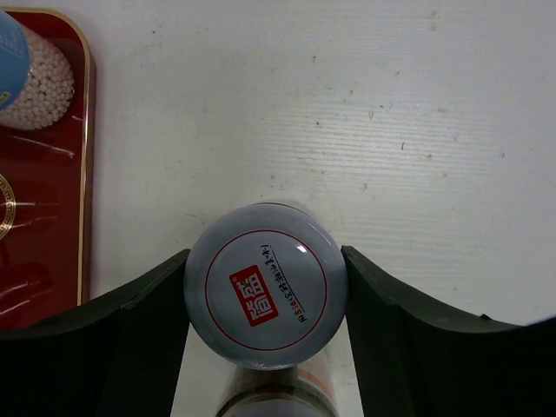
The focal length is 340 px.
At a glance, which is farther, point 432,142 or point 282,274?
point 432,142

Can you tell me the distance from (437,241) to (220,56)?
0.593ft

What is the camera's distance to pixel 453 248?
215 mm

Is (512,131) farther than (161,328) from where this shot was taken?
Yes

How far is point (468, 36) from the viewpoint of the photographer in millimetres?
210

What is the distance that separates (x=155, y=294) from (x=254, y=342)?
41mm

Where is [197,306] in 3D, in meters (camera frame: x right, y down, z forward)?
(-0.029, 0.034, 0.123)

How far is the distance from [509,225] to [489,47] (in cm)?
11.2

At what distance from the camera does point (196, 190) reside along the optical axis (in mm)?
220

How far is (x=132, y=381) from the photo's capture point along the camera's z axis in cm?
8.4

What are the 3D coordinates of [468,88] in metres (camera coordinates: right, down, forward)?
(0.118, -0.077, 0.211)

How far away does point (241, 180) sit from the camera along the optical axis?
21.8 cm

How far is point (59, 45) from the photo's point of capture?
0.213 meters

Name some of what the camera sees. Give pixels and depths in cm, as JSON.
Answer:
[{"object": "grey-capped cylindrical bottle", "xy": [266, 298], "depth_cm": 12.0}]

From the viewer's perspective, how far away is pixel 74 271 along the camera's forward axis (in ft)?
0.724

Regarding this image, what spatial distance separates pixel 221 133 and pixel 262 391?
0.149 meters

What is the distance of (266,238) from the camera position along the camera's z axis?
0.395ft
